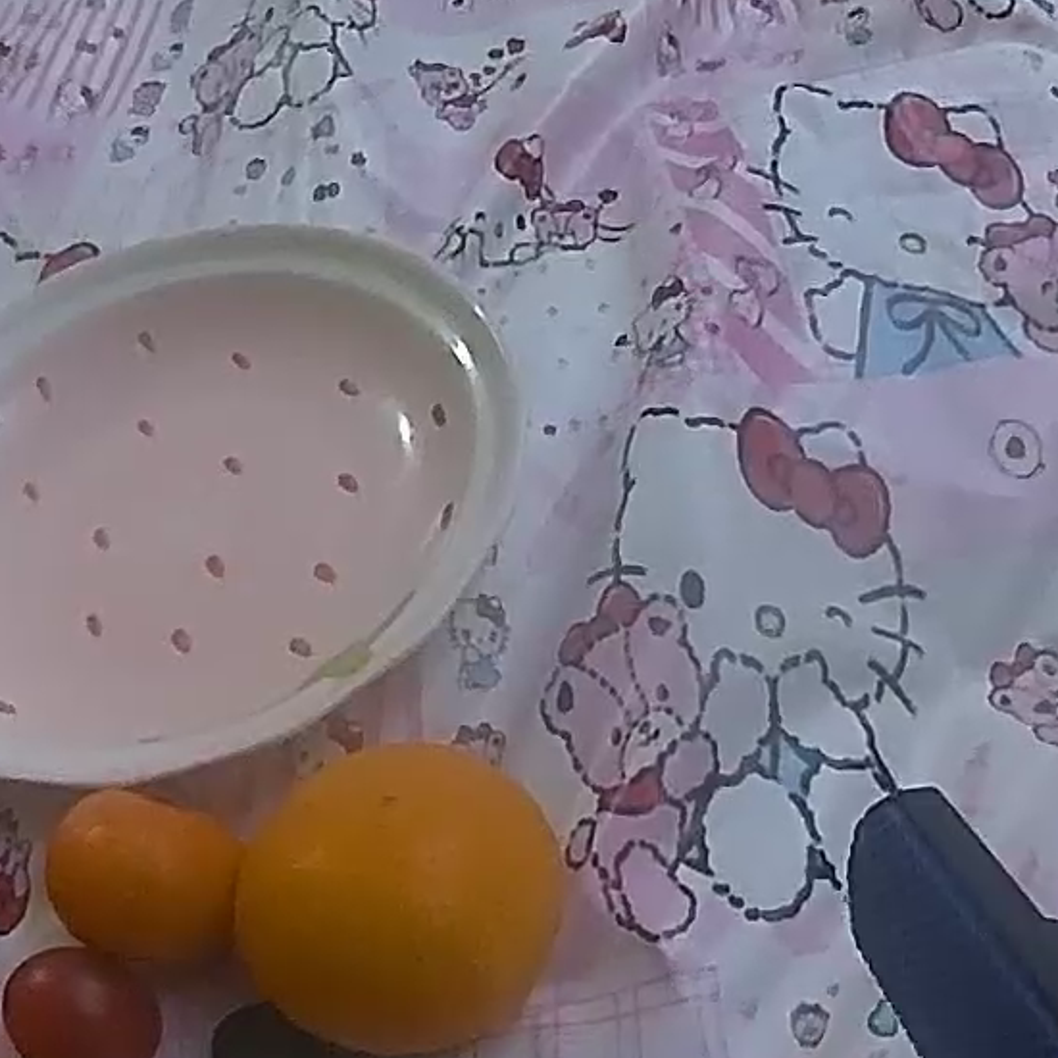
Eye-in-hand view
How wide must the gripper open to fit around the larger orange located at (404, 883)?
6.0 cm

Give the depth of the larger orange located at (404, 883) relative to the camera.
20.0 cm

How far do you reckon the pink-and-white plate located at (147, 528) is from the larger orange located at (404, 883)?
16.3 cm

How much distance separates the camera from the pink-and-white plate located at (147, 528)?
33.6 cm

